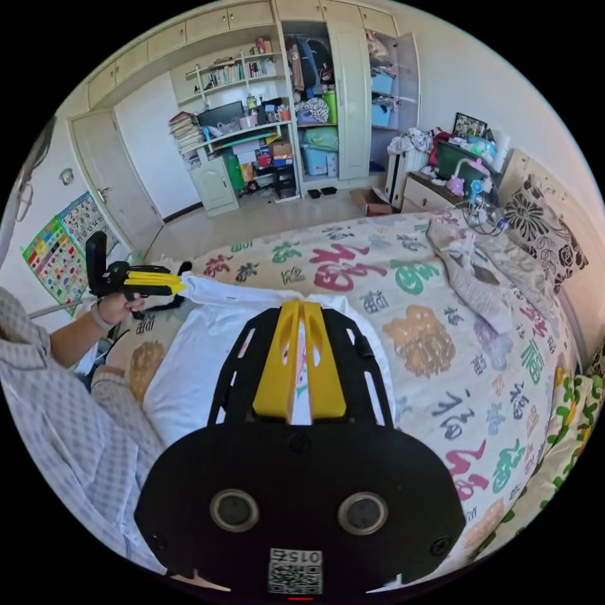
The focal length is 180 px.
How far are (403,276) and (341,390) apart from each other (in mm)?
443

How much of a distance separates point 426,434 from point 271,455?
1.143 ft

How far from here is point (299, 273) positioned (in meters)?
0.462

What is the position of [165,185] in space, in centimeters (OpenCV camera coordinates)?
(-172.3, -151.0, 152.5)

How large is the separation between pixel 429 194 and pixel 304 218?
97.7 cm

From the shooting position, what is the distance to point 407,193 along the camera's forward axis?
1.000m

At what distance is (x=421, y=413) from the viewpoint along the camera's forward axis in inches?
9.60

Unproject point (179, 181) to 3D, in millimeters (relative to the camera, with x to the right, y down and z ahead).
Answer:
(-1530, -1539, 1570)

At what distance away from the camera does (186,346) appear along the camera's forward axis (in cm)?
37.0

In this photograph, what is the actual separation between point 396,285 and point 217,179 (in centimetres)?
182.8

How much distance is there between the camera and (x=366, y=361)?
0.247ft

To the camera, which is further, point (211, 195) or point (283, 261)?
point (211, 195)

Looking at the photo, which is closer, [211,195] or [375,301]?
[375,301]

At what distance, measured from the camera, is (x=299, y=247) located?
52.6cm

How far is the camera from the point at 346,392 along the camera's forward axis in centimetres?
6.3

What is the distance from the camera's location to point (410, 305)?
0.378 meters

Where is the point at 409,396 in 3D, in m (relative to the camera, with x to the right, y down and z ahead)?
(0.200, 0.167, 0.266)

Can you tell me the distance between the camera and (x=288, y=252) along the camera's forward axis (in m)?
0.524

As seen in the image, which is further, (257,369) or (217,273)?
(217,273)

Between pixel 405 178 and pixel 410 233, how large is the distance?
88.2 cm

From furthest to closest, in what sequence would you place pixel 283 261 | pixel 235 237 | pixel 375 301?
pixel 235 237, pixel 283 261, pixel 375 301

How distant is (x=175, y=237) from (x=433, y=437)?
238.6 centimetres

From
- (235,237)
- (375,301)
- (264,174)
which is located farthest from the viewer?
(264,174)
